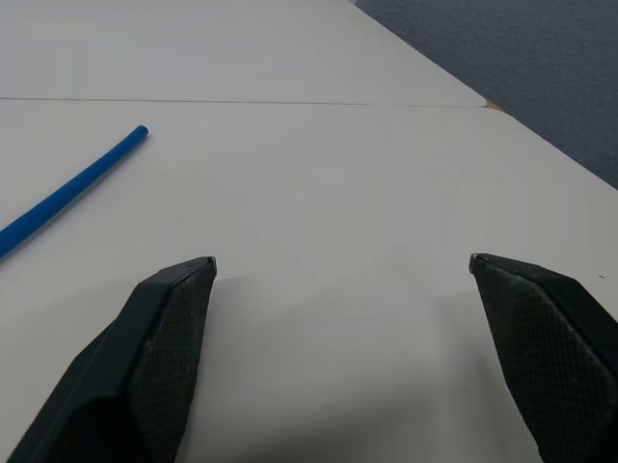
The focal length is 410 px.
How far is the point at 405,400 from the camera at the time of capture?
95 mm

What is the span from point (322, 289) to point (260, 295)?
0.018 metres

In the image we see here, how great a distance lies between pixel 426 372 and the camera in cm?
10.1

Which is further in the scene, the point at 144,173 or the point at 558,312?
the point at 144,173

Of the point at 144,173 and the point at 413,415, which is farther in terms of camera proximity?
the point at 144,173

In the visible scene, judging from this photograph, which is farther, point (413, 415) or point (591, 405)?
point (413, 415)

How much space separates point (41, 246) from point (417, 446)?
4.55 inches

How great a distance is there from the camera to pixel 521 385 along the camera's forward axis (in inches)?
3.06

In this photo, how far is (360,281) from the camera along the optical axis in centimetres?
12.1

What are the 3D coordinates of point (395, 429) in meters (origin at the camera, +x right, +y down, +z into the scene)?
(0.019, 0.044, 0.090)

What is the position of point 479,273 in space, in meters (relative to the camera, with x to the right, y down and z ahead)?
(0.040, 0.010, 0.095)

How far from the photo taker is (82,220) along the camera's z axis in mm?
130

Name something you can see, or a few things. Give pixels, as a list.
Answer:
- blue cable [58, 195]

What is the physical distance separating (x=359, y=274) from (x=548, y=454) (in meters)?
0.064

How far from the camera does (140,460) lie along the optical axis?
6.1cm

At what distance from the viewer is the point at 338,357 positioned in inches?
4.01

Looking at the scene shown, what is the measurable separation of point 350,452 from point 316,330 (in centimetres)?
3.0

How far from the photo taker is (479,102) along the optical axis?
0.280m
